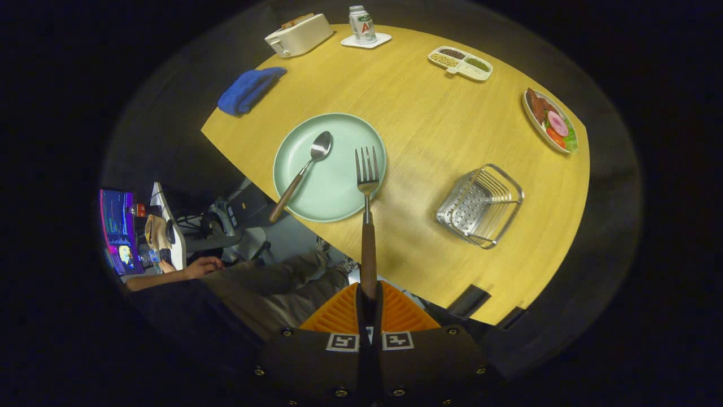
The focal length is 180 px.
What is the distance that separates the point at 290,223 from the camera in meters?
1.217

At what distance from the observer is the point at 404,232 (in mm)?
300

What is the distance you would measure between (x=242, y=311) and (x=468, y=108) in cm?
66.1

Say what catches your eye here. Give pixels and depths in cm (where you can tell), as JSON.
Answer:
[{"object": "wooden table", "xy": [429, 124], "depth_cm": 29.5}, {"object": "monitor", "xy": [118, 230]}, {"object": "wire cutlery holder", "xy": [480, 204]}, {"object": "coaster", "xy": [379, 39]}, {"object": "blue cloth", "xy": [250, 89]}, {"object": "white toaster", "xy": [299, 35]}]

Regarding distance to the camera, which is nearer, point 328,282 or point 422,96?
point 422,96

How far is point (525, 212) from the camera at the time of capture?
0.852ft

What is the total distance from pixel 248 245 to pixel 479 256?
1572mm

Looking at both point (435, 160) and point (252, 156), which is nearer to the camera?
point (435, 160)

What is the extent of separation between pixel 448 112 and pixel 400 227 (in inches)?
10.80

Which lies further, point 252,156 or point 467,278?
point 252,156

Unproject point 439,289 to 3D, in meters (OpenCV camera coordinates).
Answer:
(0.130, 0.161, 0.285)

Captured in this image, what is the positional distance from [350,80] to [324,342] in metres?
0.483

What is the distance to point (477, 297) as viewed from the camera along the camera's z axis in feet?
0.850

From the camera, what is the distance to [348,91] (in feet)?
1.050

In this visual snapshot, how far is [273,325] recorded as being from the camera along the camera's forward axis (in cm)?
28.3

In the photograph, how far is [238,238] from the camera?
1.235 metres

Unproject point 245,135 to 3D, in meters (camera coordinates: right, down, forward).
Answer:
(-0.309, -0.221, 0.361)

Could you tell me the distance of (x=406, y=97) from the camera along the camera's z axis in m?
0.301
